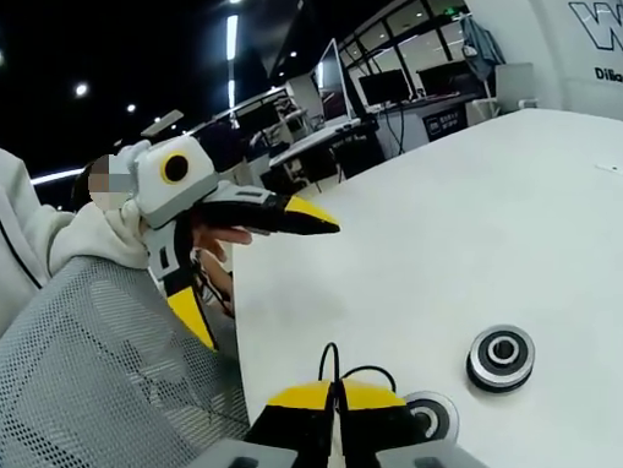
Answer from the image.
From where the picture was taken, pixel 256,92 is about 435 cm away.
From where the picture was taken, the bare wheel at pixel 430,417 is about 10 cm away.
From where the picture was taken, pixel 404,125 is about 200 cm away.
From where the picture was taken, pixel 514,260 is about 18 cm away.
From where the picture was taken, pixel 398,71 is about 237 cm away.
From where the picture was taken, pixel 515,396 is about 9 cm away.
